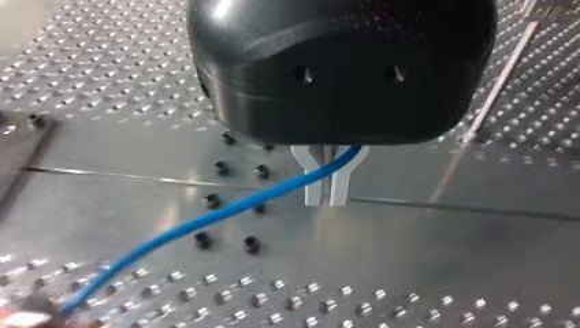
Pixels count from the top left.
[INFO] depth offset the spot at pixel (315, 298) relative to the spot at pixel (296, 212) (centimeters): -3.9
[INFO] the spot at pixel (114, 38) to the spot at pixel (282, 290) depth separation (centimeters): 15.1
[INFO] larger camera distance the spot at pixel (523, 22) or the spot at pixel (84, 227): spot at pixel (523, 22)
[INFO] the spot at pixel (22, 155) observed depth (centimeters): 28.5
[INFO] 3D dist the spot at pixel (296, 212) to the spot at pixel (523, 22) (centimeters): 38.6
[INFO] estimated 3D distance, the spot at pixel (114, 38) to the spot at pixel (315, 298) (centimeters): 31.0
